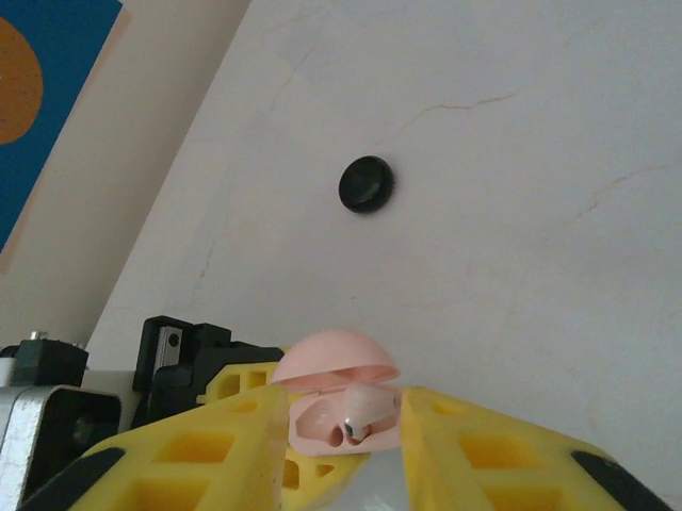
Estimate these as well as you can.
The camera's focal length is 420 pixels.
Question: Camera-to-pixel (113, 311) range? Give it in cm.
Answer: 57.8 cm

Question: Need depth of pixel (603, 235) from the camera. Give it in cm.
Answer: 23.6 cm

Question: Need depth of pixel (581, 323) from the camera. Give it in cm.
Answer: 22.9 cm

Question: Given pixel (44, 359) and pixel (639, 39), return the one farther from the camera.
Answer: pixel (639, 39)

Question: How far from the camera would you say pixel (534, 296) is? Give it in cm.
Answer: 24.9 cm

Question: From the viewpoint of this shot, is pixel (572, 363) under 40 cm away? Return a boolean.
Answer: true

Question: Pixel (534, 296) to pixel (113, 311), how far? Give it in cm.
Answer: 54.5 cm

